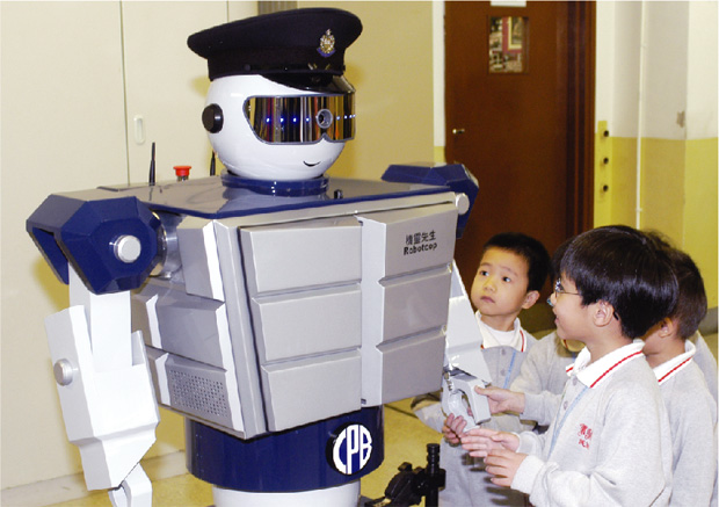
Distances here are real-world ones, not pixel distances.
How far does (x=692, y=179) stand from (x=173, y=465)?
306 cm

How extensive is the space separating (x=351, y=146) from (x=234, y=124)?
6.70ft

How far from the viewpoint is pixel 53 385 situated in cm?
286

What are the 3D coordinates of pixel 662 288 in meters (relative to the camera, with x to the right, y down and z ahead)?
(0.53, 0.06, 1.53)

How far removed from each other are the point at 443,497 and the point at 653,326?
72cm

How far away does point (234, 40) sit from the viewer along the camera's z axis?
1.52m

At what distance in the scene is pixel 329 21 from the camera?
153 centimetres

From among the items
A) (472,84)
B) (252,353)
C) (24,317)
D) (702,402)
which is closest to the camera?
(252,353)

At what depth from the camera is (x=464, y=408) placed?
1847mm

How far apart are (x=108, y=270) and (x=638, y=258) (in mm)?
888

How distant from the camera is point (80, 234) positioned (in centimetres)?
133

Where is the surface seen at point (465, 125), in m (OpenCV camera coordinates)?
(0.51, -0.62, 4.29)

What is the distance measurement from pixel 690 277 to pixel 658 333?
14cm

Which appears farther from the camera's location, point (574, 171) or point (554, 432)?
point (574, 171)

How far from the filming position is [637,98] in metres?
4.75

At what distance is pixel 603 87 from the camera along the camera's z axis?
480 centimetres

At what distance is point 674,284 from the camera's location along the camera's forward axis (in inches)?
60.9

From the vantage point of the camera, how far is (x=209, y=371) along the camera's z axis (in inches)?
56.0

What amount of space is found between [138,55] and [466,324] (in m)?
1.68

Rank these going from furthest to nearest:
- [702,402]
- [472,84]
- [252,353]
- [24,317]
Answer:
[472,84]
[24,317]
[702,402]
[252,353]

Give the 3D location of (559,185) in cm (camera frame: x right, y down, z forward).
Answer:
(109, -37, 481)

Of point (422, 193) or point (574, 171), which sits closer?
point (422, 193)

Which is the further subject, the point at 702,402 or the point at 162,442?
the point at 162,442
